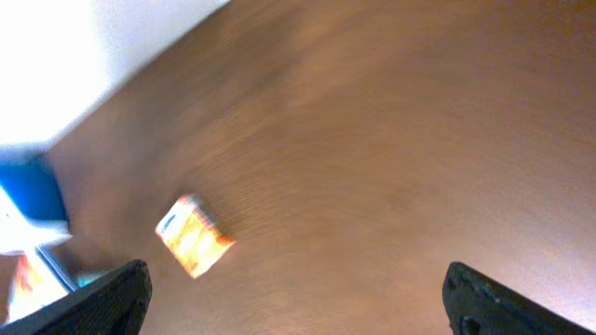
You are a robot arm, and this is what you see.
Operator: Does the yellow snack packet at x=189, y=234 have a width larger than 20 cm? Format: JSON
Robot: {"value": false}
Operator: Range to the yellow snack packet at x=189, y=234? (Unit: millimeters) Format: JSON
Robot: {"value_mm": 343}
